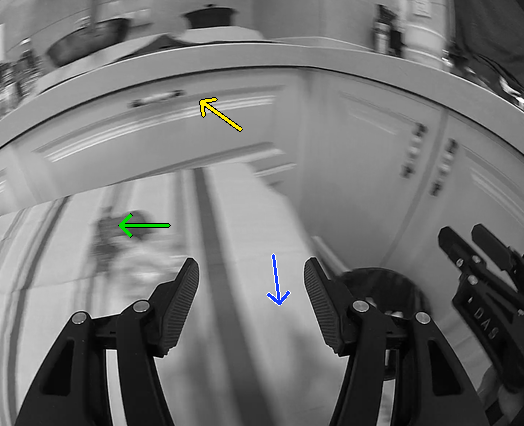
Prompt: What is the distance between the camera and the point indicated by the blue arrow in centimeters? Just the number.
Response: 19.1

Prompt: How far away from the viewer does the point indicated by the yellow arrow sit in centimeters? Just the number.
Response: 46.5

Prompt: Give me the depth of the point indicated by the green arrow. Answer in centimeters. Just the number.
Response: 20.5

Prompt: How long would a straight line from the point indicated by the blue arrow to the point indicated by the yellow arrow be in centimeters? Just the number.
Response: 46.6

